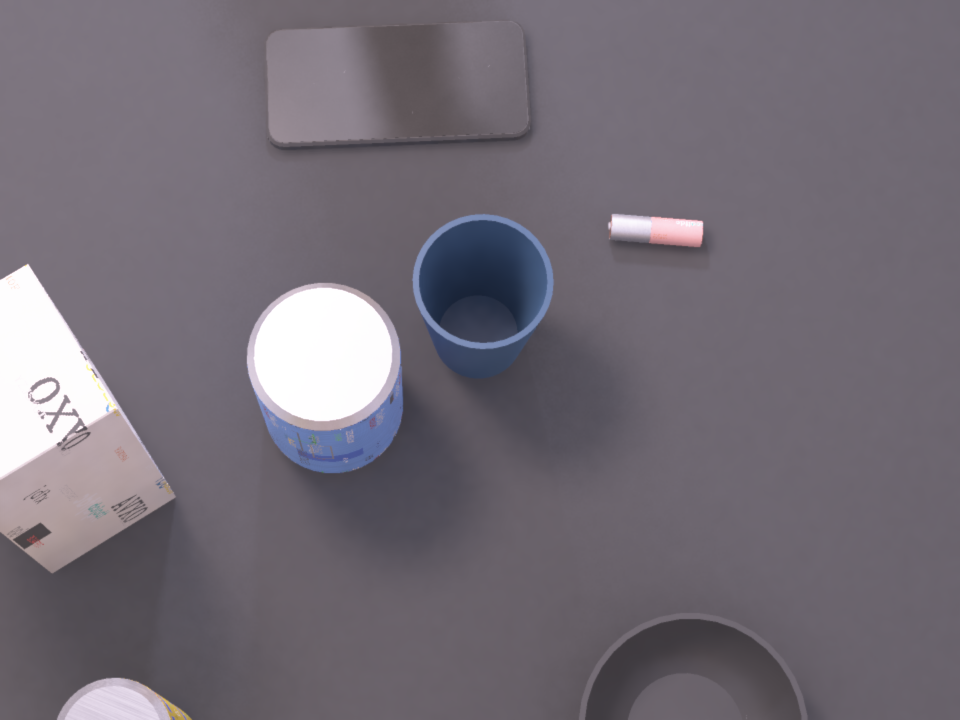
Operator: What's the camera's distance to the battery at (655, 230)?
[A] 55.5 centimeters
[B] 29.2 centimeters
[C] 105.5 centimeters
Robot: [C] 105.5 centimeters
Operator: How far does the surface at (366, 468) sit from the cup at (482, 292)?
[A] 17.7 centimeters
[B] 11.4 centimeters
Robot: [B] 11.4 centimeters
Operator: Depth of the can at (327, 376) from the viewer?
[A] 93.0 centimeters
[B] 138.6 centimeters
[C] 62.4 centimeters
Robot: [A] 93.0 centimeters
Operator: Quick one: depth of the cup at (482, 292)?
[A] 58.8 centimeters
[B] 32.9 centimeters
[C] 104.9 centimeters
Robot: [C] 104.9 centimeters
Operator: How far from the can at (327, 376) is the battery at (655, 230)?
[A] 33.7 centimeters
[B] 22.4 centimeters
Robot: [B] 22.4 centimeters
